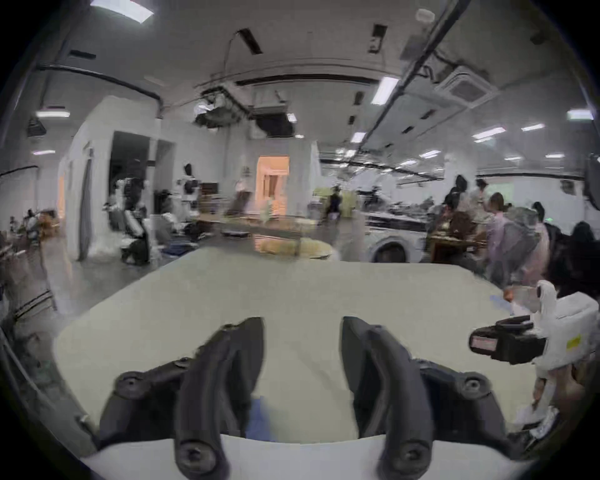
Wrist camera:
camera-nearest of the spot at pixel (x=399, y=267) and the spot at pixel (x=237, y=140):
the spot at pixel (x=399, y=267)
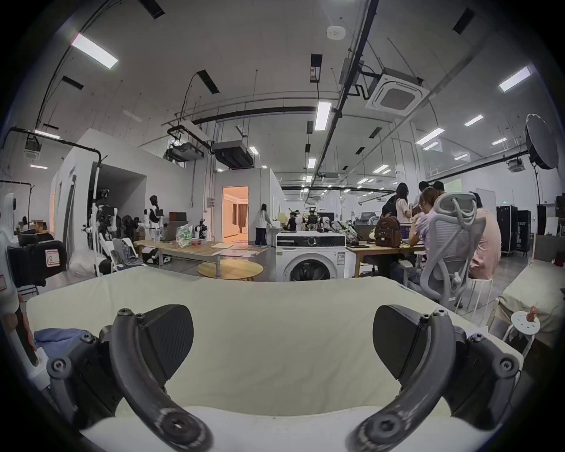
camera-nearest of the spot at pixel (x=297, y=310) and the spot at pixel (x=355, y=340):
the spot at pixel (x=355, y=340)
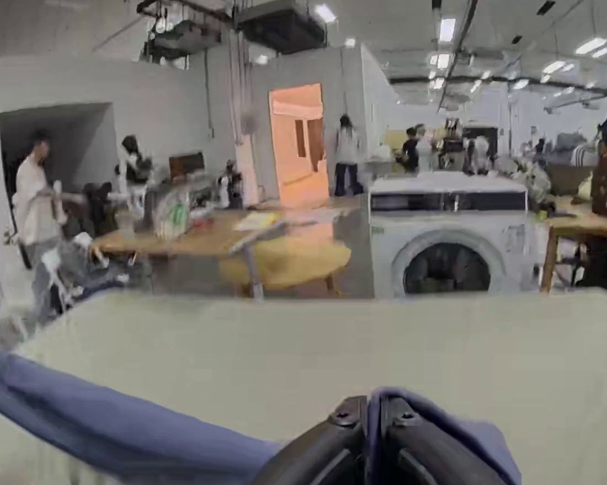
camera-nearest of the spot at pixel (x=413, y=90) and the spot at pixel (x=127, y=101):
the spot at pixel (x=127, y=101)
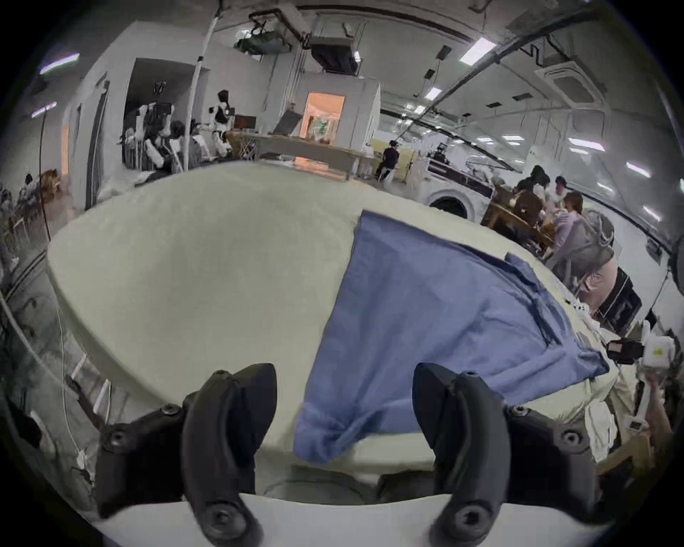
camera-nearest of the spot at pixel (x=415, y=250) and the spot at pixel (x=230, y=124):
the spot at pixel (x=415, y=250)
